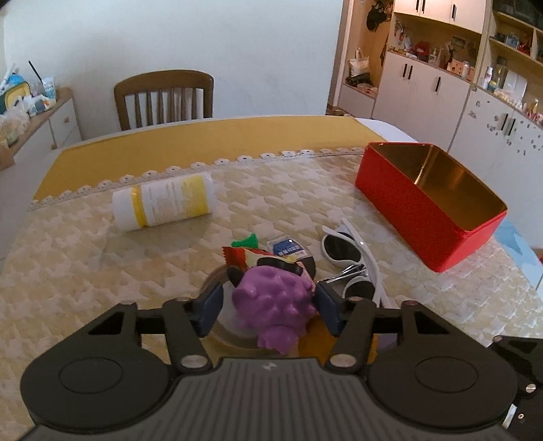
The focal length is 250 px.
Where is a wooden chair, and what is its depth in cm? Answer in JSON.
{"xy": [165, 98], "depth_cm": 94.1}
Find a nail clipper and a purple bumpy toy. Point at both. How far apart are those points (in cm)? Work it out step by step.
Nail clipper: pixel (346, 273), depth ~ 21.9 cm
Purple bumpy toy: pixel (275, 305), depth ~ 13.6 cm
Offset in the image plane ~ 6.7 cm
Depth offset = 21.9 - 13.6 = 8.3 cm
Total distance = sqrt(offset in the image plane**2 + depth offset**2) = sqrt(6.7**2 + 8.3**2) = 10.7 cm
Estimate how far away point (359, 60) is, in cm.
242.3
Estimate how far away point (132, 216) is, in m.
0.224
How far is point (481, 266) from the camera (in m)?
0.247
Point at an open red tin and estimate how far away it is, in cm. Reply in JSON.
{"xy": [431, 204], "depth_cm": 22.7}
